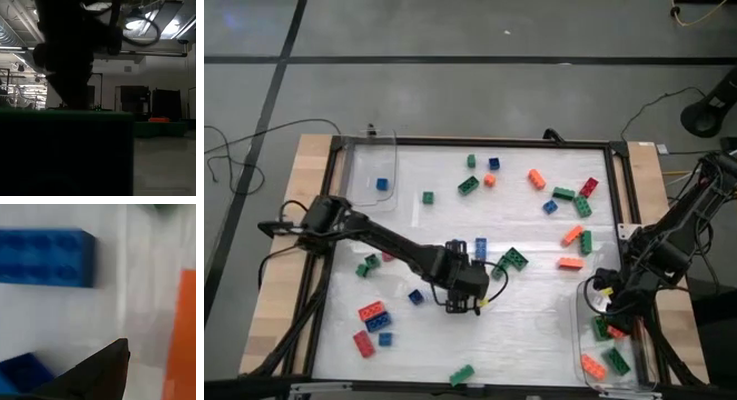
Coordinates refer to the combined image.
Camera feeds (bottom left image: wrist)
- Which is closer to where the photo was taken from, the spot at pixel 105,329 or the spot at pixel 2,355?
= spot at pixel 105,329
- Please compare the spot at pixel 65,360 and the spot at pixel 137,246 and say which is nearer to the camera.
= spot at pixel 137,246
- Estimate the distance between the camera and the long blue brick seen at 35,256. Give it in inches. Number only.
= 5.7
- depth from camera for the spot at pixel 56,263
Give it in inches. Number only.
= 5.5
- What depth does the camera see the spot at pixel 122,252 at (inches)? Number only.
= 5.7
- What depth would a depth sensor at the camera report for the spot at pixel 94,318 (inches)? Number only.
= 6.1
